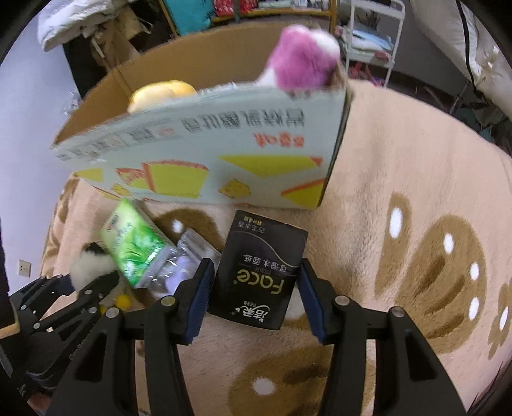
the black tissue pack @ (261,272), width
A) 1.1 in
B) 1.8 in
B)

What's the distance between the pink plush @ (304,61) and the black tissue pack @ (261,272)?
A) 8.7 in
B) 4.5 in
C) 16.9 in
B)

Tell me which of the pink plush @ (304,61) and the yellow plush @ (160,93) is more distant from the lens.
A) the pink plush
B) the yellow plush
B)

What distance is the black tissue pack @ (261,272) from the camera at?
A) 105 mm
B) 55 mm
A)

